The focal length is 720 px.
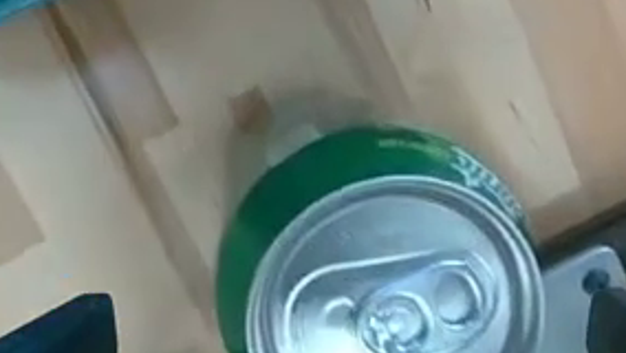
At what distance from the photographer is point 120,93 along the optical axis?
9.15 inches

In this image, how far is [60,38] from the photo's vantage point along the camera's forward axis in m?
0.227

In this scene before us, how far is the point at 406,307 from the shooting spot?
0.129m

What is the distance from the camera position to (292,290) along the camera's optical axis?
0.414ft

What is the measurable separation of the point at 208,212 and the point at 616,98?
5.73 inches

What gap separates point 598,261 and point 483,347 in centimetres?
12.0

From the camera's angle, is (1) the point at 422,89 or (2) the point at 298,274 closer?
(2) the point at 298,274

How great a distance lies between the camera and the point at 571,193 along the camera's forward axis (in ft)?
0.835

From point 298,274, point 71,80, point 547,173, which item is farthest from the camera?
point 547,173

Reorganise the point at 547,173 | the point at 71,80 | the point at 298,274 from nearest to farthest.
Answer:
the point at 298,274 < the point at 71,80 < the point at 547,173

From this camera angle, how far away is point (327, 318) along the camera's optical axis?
0.418 ft

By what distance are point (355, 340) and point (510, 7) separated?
0.499 feet

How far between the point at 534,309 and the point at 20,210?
0.568ft

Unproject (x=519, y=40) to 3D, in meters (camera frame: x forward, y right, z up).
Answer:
(0.243, 0.069, 0.045)

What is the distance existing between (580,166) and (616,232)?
0.026 meters

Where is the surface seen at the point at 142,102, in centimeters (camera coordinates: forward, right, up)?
(23.4, -5.6, 2.4)

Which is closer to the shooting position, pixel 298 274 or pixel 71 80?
pixel 298 274

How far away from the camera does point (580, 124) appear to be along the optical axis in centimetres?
25.0

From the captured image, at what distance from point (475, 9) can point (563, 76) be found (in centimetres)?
3.9

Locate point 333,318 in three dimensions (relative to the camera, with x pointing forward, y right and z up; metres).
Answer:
(0.128, 0.004, -0.025)

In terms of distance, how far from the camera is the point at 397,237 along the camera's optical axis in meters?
0.127

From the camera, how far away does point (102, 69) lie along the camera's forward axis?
9.07 inches

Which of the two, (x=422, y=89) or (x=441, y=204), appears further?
(x=422, y=89)
